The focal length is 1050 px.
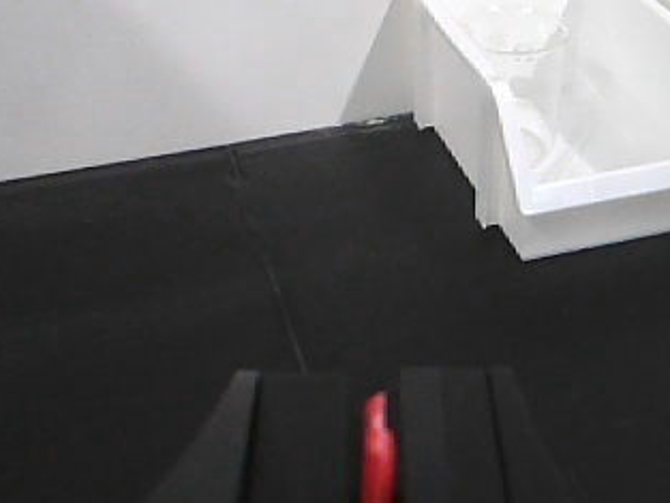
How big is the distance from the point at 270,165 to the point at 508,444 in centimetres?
67.4

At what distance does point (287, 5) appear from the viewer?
29.30 inches

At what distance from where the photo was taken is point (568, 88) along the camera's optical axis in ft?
2.529

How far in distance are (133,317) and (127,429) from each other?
0.090 metres

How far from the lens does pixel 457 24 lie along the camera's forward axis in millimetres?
693

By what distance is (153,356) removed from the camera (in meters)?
0.611

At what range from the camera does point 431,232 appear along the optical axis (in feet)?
2.263

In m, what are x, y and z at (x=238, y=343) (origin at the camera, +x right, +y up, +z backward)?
(-0.055, -0.052, -0.616)

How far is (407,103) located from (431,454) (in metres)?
0.731

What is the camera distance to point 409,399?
106 mm

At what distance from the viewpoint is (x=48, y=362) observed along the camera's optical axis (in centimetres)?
61.1

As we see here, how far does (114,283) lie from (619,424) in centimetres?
31.5

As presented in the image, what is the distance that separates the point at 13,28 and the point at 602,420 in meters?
0.452

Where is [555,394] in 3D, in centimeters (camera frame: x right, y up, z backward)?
(11.8, -7.6, -56.6)

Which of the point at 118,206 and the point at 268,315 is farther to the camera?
the point at 118,206

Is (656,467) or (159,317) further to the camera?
(159,317)

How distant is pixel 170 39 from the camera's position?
738 mm

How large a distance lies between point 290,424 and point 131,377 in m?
0.506

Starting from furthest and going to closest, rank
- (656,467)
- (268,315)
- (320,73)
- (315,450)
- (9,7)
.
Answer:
(320,73)
(9,7)
(268,315)
(656,467)
(315,450)

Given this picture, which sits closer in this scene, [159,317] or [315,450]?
[315,450]

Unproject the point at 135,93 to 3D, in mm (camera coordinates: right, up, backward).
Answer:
(-142, 114, -754)

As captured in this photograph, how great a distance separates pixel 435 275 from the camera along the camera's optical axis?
0.654m

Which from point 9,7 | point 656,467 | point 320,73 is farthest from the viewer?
point 320,73
